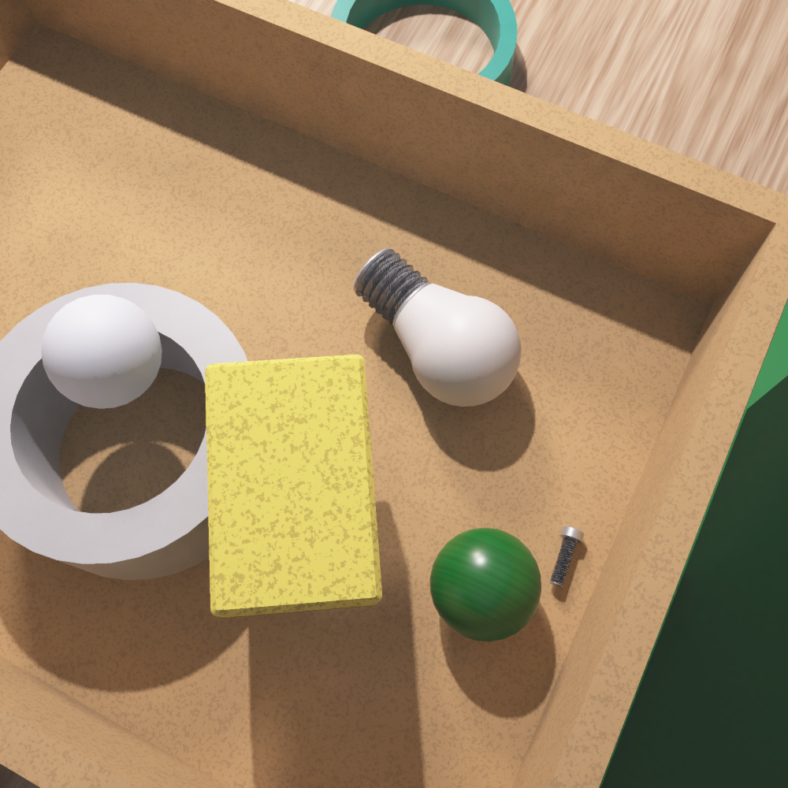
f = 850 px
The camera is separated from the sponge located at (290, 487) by 11 inches.
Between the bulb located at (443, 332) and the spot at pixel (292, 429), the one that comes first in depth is the spot at pixel (292, 429).
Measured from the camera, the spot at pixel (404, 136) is 15 inches away.
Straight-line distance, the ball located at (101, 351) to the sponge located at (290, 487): 3 inches.
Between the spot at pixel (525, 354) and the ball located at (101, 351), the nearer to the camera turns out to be the ball located at (101, 351).
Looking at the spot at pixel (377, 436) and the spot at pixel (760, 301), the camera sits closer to the spot at pixel (760, 301).
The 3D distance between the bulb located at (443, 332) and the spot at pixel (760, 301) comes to 5 inches.
